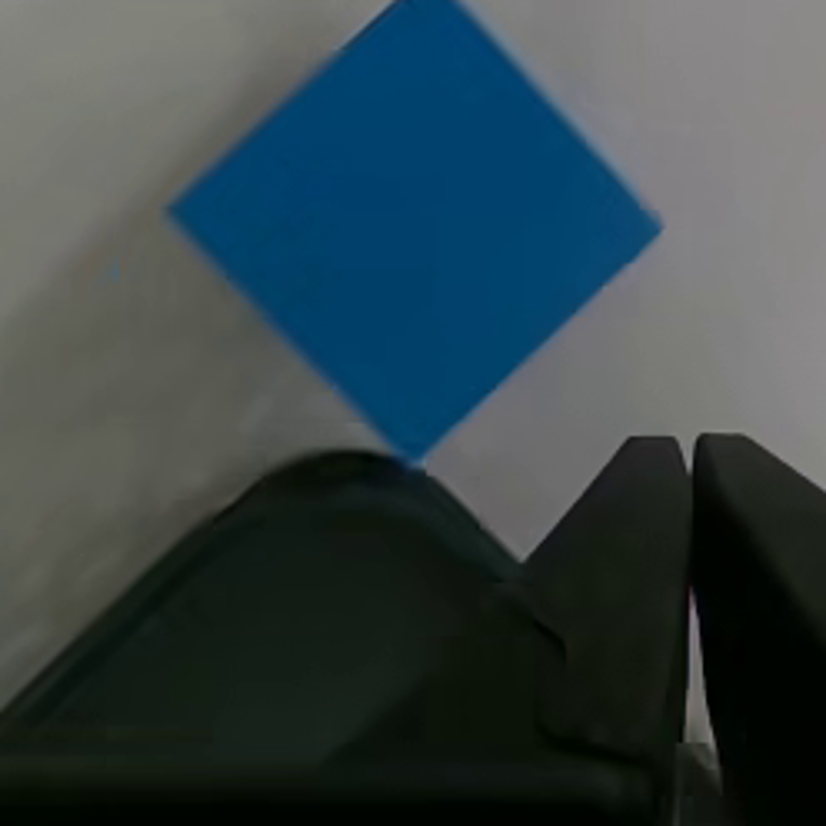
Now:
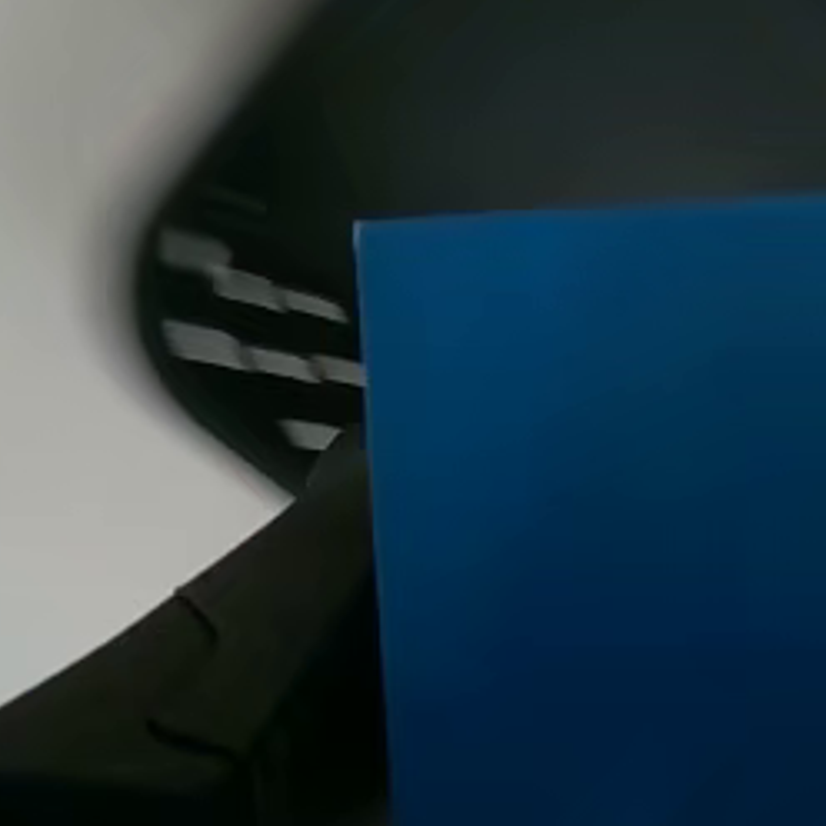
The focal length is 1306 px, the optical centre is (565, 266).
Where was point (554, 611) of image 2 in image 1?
moved
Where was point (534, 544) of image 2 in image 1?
moved
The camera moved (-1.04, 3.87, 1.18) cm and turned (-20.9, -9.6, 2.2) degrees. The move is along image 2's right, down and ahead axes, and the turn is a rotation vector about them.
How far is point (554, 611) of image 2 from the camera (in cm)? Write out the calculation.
Match in image 1: it moved, so can't triangulate
Depth ~ 6.8 cm
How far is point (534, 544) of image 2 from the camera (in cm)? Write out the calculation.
Match in image 1: it moved, so can't triangulate
Depth ~ 6.9 cm
